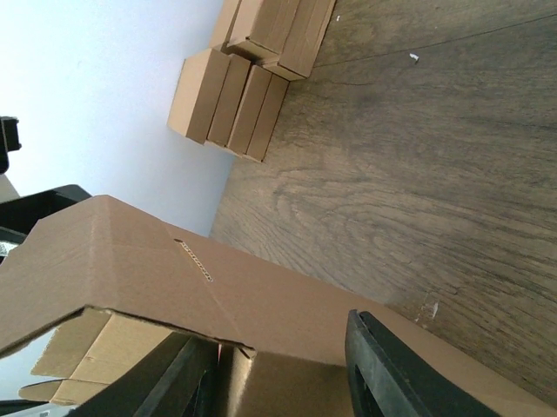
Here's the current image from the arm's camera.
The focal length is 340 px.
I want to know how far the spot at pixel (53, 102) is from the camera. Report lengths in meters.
0.577m
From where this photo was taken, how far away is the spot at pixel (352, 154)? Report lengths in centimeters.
36.8cm
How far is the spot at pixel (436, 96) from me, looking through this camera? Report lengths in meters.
0.291m
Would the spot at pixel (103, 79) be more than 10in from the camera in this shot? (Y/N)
Y
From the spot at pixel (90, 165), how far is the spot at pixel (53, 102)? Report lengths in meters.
0.120m
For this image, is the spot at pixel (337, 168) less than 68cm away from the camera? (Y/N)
Y
